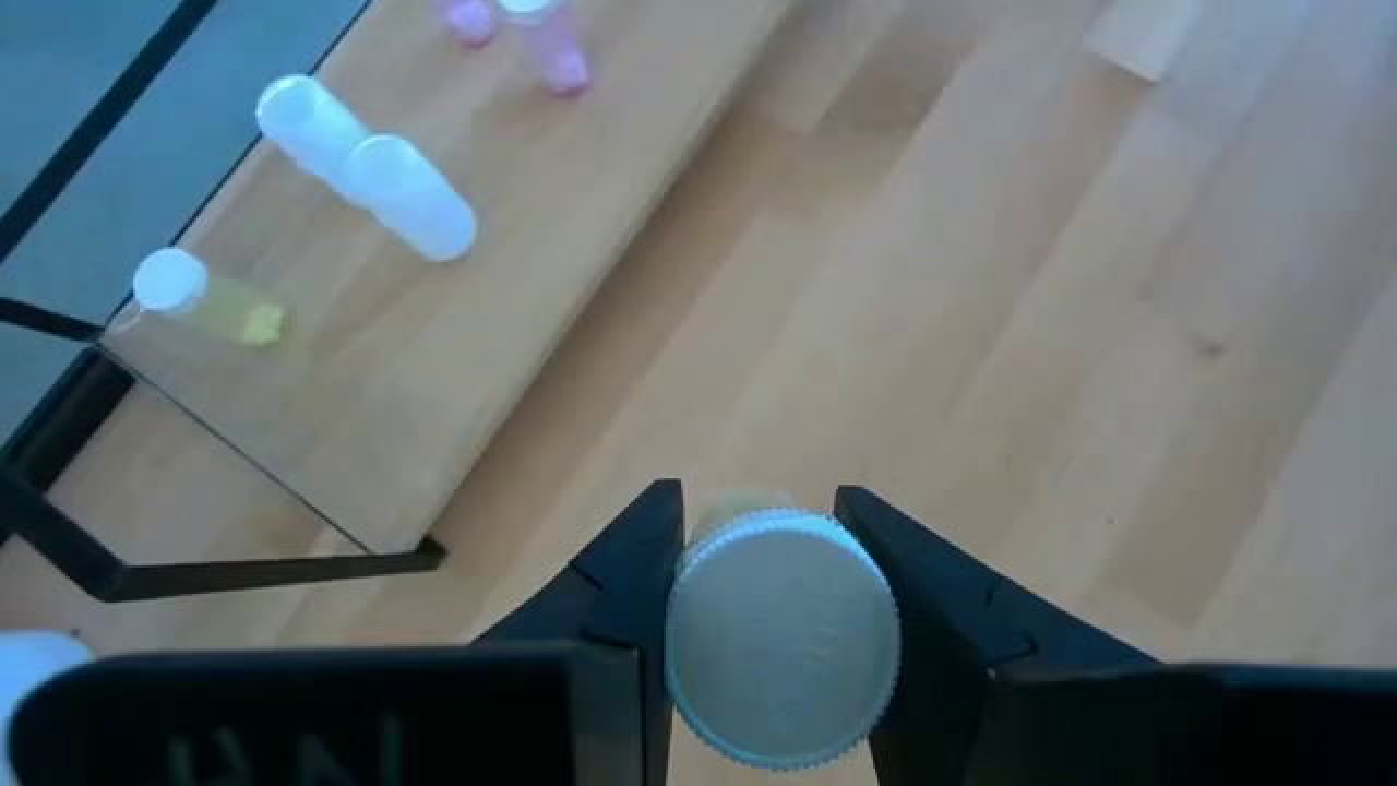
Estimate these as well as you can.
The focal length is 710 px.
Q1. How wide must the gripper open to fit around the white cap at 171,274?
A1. 2.8 cm

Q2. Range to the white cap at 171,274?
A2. 28.4 cm

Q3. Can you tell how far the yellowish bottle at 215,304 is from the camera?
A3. 29.9 cm

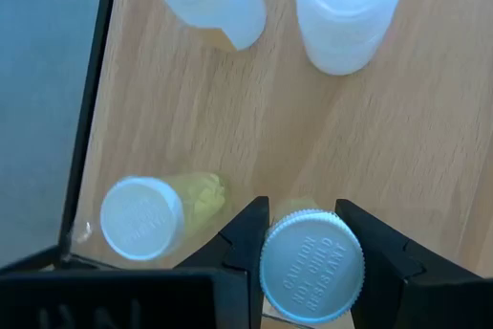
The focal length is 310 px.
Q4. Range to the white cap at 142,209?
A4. 9.7 cm

